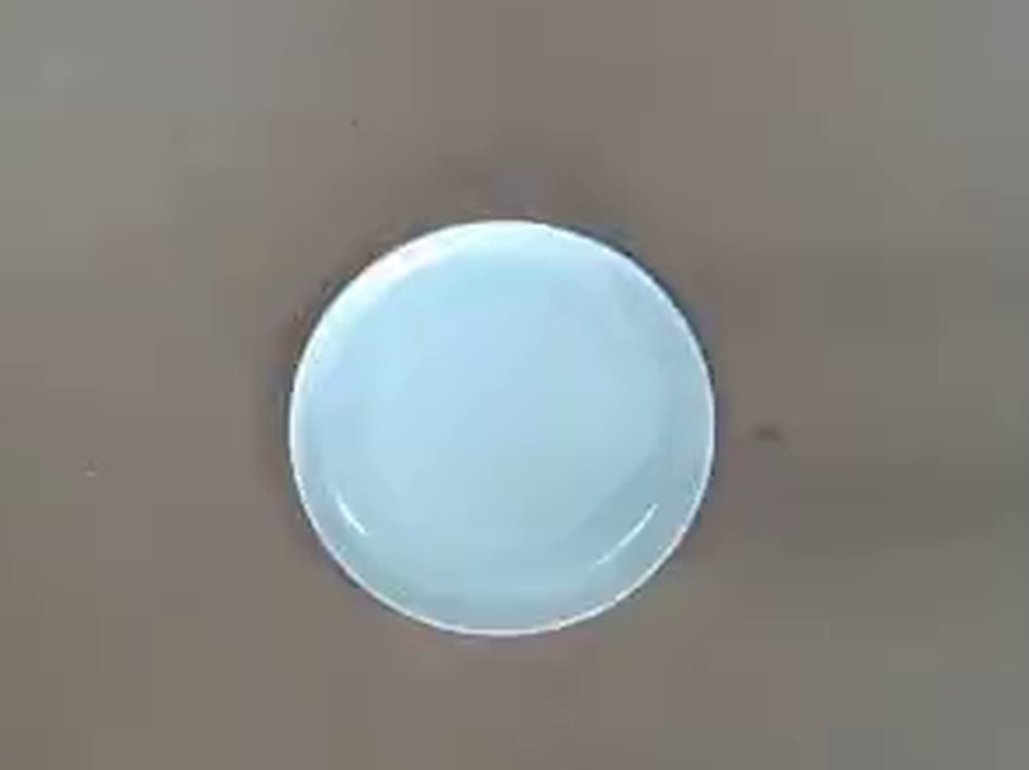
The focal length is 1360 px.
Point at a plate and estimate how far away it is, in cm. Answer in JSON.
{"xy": [498, 390], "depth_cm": 59.7}
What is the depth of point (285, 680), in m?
0.64
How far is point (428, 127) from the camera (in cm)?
58.7
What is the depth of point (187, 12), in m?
0.58
